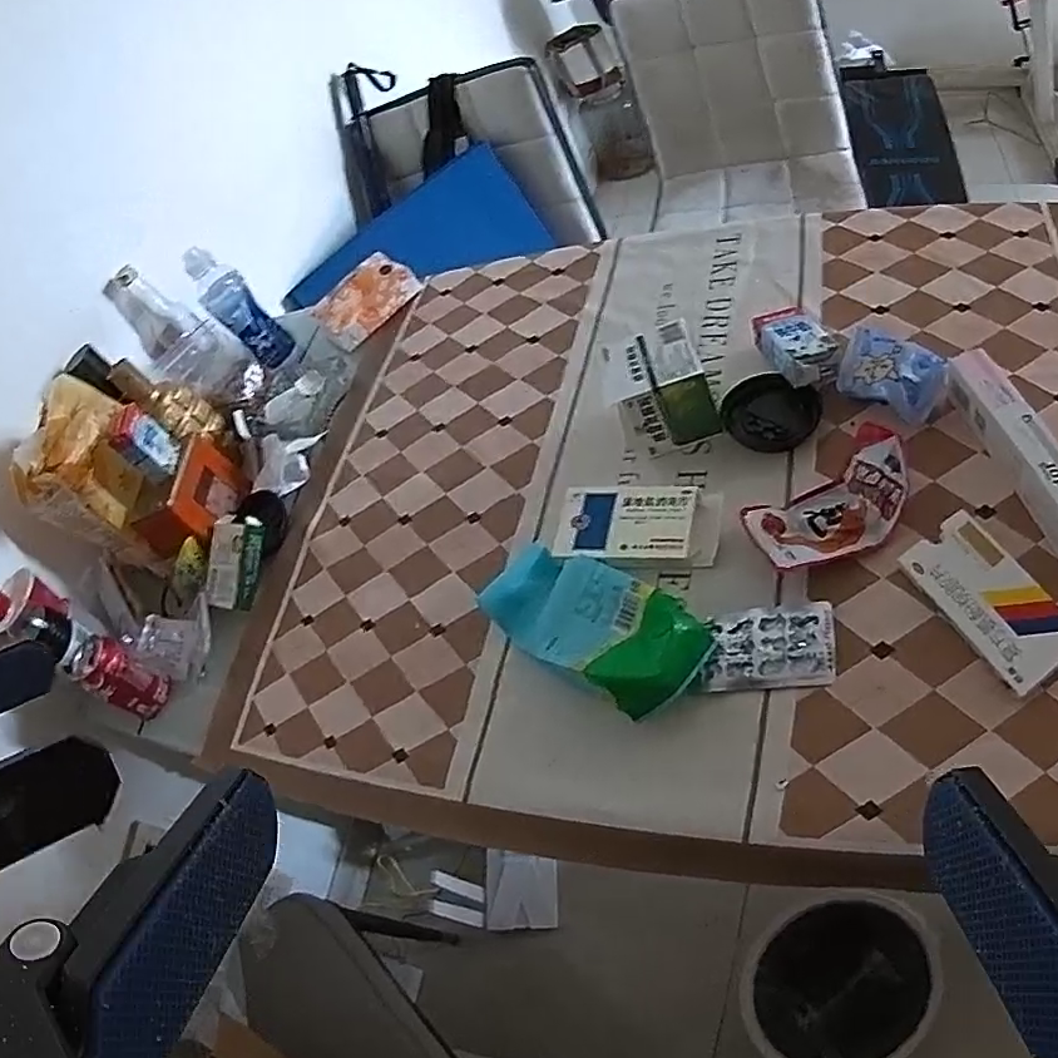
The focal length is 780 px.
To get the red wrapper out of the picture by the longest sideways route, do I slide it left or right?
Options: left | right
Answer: left
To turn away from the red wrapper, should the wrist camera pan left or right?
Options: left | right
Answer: left
